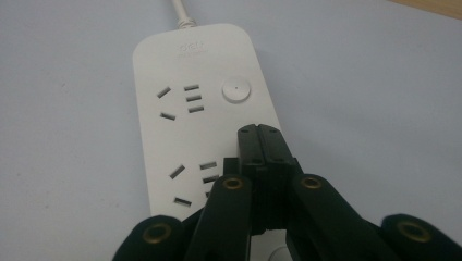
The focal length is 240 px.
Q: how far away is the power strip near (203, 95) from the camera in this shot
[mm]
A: Roughly 121 millimeters.
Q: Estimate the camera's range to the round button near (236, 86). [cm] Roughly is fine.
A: Roughly 12 centimeters.
